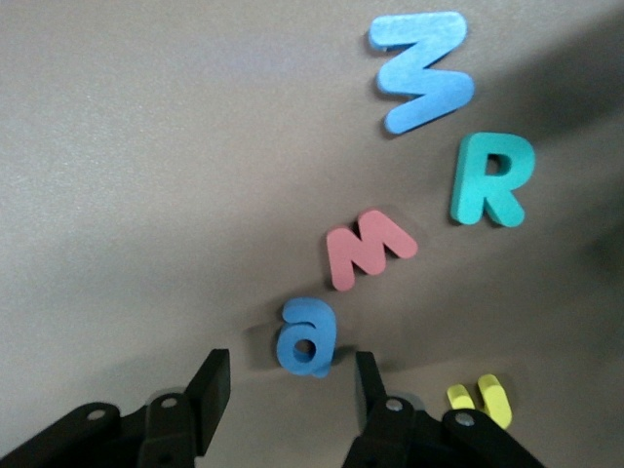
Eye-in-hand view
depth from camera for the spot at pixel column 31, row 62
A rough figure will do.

14 cm

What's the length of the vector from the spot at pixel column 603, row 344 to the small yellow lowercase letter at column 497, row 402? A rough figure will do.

5 cm

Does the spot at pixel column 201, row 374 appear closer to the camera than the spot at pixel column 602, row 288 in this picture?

Yes

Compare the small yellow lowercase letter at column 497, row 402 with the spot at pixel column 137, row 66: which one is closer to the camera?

The spot at pixel column 137, row 66

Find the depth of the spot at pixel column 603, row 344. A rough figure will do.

16 cm

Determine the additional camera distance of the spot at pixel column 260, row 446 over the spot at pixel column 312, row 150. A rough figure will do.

4 cm

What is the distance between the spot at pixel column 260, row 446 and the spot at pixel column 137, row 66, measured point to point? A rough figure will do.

17 cm

